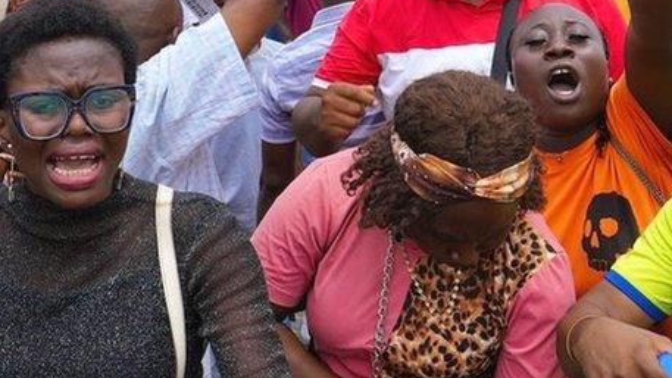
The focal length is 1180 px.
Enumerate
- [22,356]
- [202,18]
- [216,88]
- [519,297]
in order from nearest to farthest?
[22,356], [519,297], [216,88], [202,18]

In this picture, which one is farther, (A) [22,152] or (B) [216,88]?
(B) [216,88]

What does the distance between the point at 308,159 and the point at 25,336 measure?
313cm

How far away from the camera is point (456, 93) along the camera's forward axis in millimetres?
2453

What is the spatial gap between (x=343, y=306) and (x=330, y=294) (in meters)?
0.04

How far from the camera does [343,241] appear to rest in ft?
8.65

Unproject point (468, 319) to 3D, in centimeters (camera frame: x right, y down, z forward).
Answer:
(28, 28, 254)

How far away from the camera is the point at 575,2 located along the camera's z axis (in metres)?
3.67

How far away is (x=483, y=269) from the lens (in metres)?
2.55

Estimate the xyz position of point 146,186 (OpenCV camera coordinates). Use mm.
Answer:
(-365, -6, 2273)

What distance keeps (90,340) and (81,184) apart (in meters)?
0.29

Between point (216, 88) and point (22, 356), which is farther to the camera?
point (216, 88)

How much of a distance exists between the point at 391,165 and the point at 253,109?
95 centimetres

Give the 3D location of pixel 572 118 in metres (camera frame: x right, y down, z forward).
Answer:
(0.60, -0.18, 2.99)

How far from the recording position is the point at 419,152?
2429 millimetres

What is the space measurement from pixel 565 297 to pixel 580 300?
6 cm

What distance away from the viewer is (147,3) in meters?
3.65

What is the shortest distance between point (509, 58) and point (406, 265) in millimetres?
974

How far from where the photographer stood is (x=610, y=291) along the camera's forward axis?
2424mm

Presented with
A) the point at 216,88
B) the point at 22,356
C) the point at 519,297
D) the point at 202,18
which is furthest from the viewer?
the point at 202,18

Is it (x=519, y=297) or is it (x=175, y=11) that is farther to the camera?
(x=175, y=11)

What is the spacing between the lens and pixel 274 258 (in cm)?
264

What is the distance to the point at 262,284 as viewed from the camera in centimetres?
218
